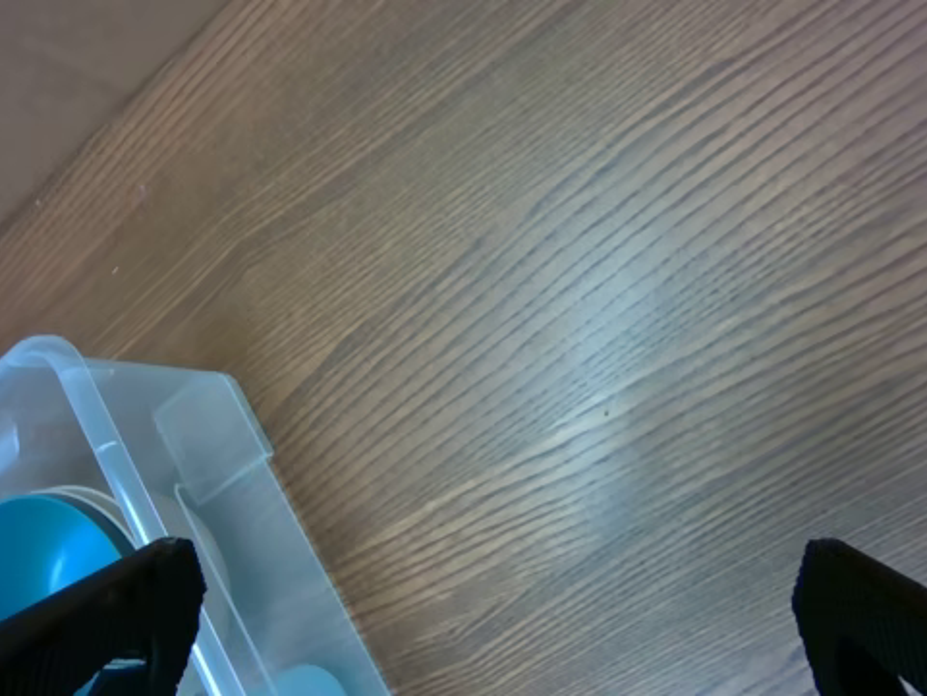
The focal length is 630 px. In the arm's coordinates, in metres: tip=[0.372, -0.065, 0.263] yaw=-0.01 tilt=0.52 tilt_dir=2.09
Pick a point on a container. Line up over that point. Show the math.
Container: pixel (76, 405)
Where the gripper would land: (625, 414)
Gap right in the picture ≈ -0.252 m
Gap up in the picture ≈ 0.008 m
Picture right, in the arm's axes = (cos(yaw), sin(yaw)) = (cos(-0.01), sin(-0.01)) = (1.000, -0.010)
Picture up, in the arm's axes = (-sin(yaw), cos(yaw)) = (0.010, 1.000)
Move = gap right × picture right + gap up × picture up = -0.252 × (1.000, -0.010) + 0.008 × (0.010, 1.000) = (-0.252, 0.011) m
New position = tip + move = (0.372, -0.065) + (-0.252, 0.011) = (0.120, -0.054) m
Distance to move = √((-0.252)² + 0.011²) = 0.252 m
Lined up to begin with (within 0.02 m)? 0.252 ≥ 0.02, so no
